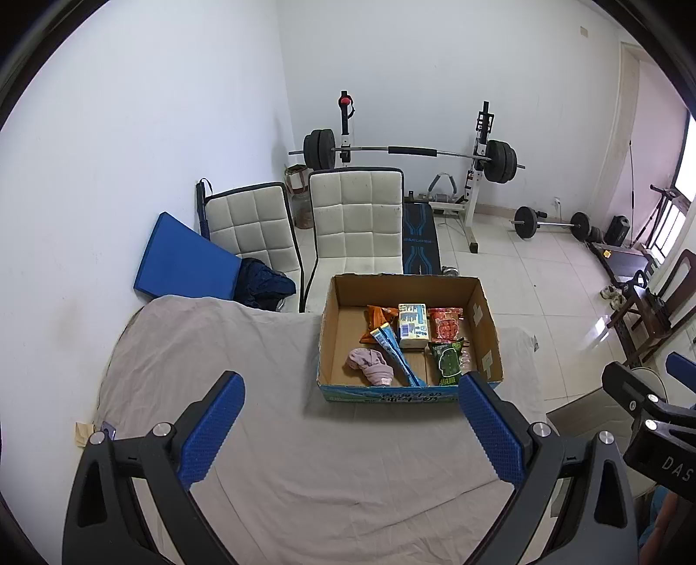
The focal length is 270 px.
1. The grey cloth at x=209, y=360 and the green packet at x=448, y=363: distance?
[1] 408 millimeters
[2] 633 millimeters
2
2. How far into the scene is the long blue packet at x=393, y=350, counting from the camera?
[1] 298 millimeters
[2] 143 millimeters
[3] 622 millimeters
3
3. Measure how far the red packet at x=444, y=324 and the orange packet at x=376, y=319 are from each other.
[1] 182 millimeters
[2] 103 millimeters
1
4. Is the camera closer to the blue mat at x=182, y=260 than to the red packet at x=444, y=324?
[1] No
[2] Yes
1
